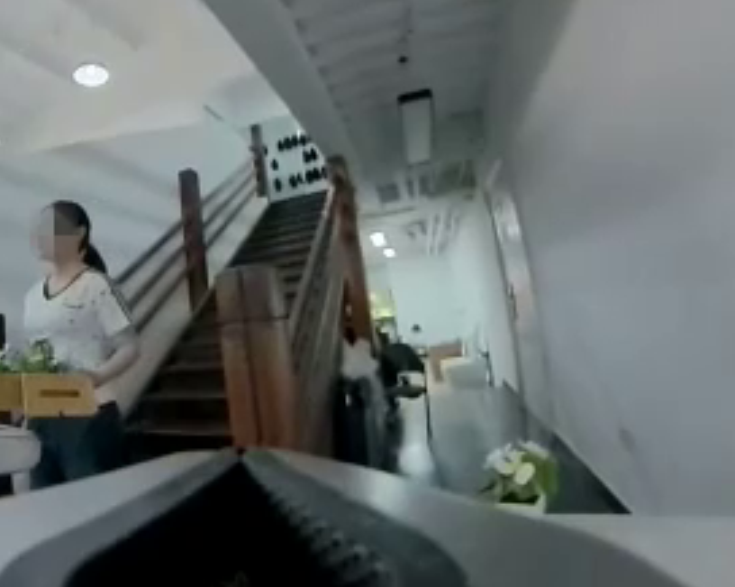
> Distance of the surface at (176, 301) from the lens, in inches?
Somewhere near 119.1 inches.
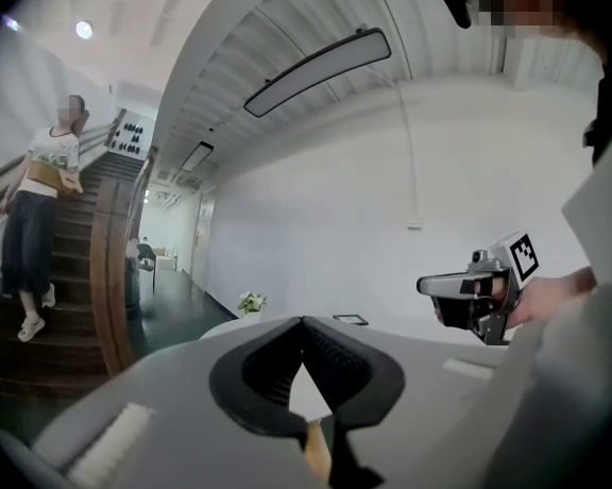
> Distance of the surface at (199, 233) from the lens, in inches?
Somewhere near 125.7 inches.
